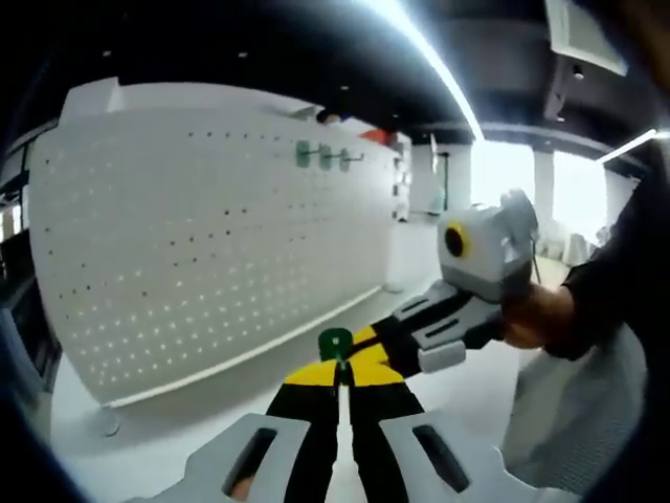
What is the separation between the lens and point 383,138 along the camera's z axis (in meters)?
4.031

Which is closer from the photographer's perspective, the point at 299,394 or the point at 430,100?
the point at 299,394

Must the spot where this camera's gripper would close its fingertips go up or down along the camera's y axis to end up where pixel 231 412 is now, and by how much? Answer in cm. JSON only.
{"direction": "down", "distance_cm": 14.7}

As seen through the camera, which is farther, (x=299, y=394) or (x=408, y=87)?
(x=408, y=87)

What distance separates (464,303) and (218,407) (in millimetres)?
308

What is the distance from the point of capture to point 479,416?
0.610 feet

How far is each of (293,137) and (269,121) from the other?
0.162 feet

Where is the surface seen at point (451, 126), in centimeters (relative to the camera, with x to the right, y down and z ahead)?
(247.5, -283.6, 379.7)

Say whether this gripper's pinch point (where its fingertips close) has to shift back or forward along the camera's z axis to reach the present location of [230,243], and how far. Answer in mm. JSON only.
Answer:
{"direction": "forward", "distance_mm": 145}

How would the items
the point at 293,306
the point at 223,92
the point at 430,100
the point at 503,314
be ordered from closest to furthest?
the point at 503,314 < the point at 293,306 < the point at 223,92 < the point at 430,100

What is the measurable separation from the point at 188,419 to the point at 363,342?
9.91 inches

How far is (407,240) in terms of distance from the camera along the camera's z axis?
1.203 metres

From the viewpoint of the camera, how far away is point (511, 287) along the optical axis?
0.118 m

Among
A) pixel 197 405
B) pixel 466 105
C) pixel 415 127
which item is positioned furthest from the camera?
pixel 415 127

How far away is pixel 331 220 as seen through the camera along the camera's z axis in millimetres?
403

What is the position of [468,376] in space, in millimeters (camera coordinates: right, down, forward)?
(199, 184, 261)

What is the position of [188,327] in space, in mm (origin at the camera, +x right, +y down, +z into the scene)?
(-198, 94, 236)

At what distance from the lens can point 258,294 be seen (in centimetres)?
31.6

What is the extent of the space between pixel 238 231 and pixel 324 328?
0.806 ft

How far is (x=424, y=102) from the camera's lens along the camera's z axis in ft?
10.264

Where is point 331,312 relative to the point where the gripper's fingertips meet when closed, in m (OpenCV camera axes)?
(-0.012, 0.068, 0.333)

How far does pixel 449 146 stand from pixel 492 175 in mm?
1222

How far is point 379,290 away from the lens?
583 mm

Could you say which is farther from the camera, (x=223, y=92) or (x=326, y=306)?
(x=223, y=92)

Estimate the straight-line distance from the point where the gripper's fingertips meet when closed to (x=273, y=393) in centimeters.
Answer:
20.4

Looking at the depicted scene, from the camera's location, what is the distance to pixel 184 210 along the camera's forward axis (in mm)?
213

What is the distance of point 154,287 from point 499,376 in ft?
1.639
